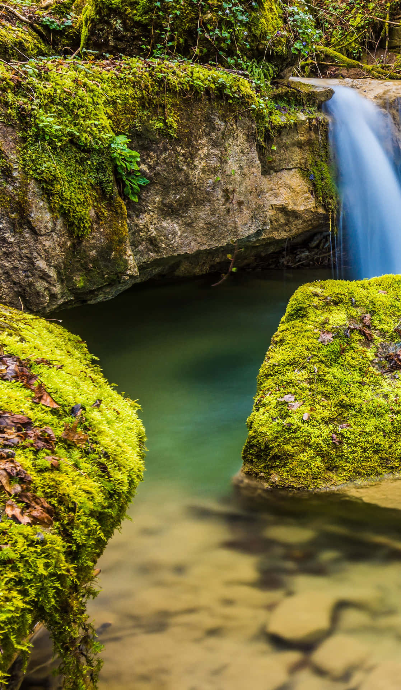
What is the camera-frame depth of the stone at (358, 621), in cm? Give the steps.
Opposite edges: (337, 619), (375, 621)
Actual size across the line of sight ≈ 22.2 cm
Size in the image = √((375 - 337)² + (621 - 619)²) = 38 px
Focal length ≈ 420 px
Depth = focal length × actual size / size in the image = 420 × 22.2 / 38 = 245.4 cm
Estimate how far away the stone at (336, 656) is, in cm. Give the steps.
Opposite edges: (357, 639), (323, 673)
Actual size across the line of sight ≈ 25.1 cm
Size in the image = √((357 - 323)² + (673 - 639)²) = 48 px
Depth = focal length × actual size / size in the image = 420 × 25.1 / 48 = 219.6 cm
